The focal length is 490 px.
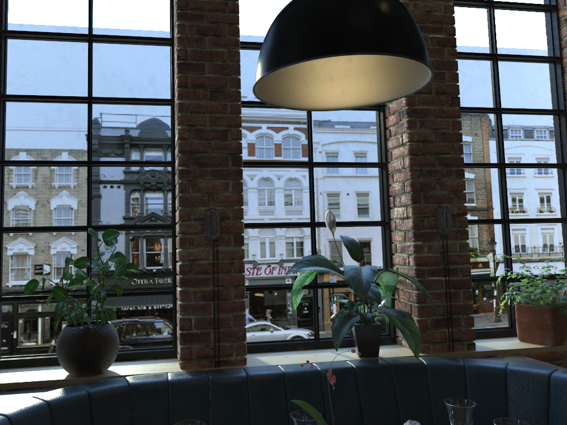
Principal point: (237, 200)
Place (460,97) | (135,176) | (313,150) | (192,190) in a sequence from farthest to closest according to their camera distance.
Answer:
1. (460,97)
2. (313,150)
3. (135,176)
4. (192,190)

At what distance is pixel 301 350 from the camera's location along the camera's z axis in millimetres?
2627

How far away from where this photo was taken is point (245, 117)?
274 centimetres

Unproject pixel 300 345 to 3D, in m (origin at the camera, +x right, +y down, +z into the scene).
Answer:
(0.35, 0.79, 2.63)

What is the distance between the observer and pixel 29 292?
86.7 inches

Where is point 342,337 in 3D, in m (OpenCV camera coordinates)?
(0.49, 0.64, 2.28)

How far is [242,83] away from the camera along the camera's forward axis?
2756 millimetres

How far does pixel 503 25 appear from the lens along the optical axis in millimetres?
3082

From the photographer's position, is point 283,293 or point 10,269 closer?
point 10,269

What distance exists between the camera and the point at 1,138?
2.49m

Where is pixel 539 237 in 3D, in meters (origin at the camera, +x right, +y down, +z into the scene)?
(1.85, 0.23, 2.99)

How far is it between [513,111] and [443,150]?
0.77 m

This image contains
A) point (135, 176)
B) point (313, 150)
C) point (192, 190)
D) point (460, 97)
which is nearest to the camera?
point (192, 190)

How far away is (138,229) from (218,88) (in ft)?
2.74

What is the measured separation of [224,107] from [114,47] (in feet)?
2.44

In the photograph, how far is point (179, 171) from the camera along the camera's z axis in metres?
2.36

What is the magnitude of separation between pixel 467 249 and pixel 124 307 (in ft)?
6.00

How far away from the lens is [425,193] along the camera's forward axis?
2.57 m

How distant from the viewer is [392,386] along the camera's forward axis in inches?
88.4

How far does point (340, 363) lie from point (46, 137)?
1.87 m

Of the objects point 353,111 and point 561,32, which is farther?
point 561,32

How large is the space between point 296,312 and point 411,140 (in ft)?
3.66

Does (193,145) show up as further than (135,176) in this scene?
No
